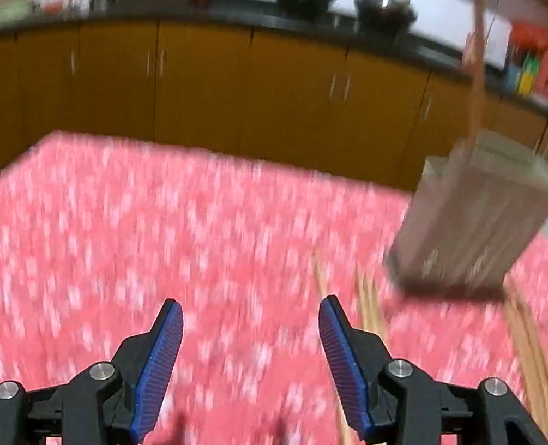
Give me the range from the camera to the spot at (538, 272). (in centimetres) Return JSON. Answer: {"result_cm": 35.7}
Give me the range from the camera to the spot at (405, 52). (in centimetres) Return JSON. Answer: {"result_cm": 117.2}
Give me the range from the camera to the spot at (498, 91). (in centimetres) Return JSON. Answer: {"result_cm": 123.0}
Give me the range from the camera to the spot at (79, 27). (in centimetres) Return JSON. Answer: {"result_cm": 107.5}
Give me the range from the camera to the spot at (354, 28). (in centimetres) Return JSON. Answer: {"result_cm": 128.4}
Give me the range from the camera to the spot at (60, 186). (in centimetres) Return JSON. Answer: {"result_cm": 31.8}
